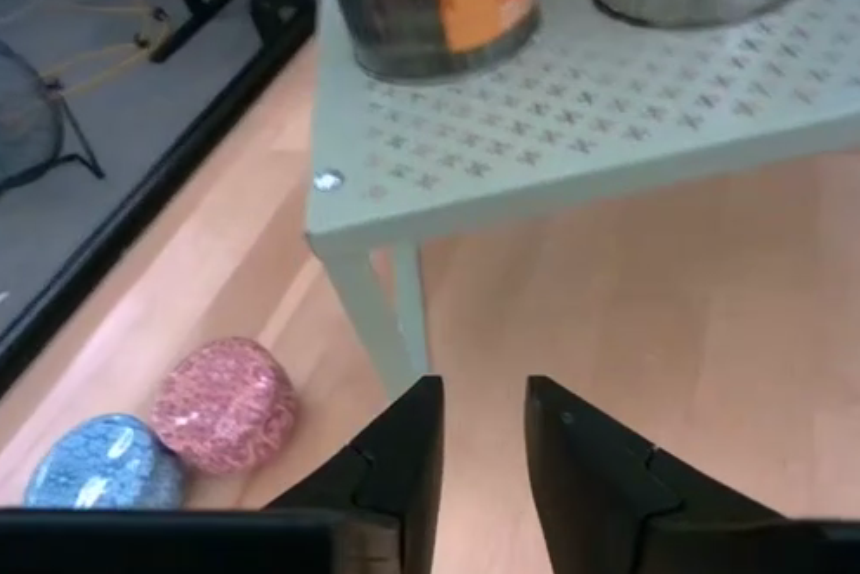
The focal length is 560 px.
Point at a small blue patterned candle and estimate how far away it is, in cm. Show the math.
Location: (106, 469)
Opposite edges: (42, 460), (178, 462)
Apparent size = √((178 − 42)² + (462 − 460)²) = 136 px
Physical size ≈ 6.2 cm
Depth = focal length × physical size ÷ apparent size = 560 × 6.2 ÷ 136 = 25.5 cm
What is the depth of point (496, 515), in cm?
24.0
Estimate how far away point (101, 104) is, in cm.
240.6
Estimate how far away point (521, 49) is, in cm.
20.7
